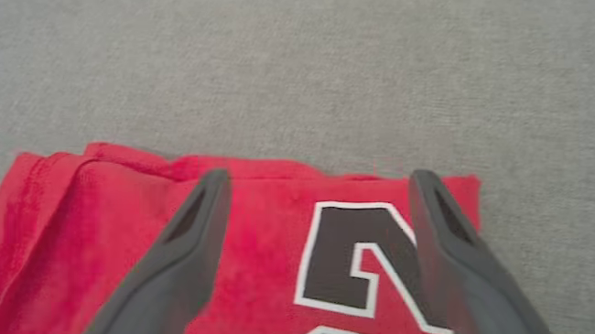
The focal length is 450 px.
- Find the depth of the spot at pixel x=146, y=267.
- 8.0 centimetres
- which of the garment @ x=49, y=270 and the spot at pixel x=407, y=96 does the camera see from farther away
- The spot at pixel x=407, y=96
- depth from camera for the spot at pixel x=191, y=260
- 8.3 centimetres
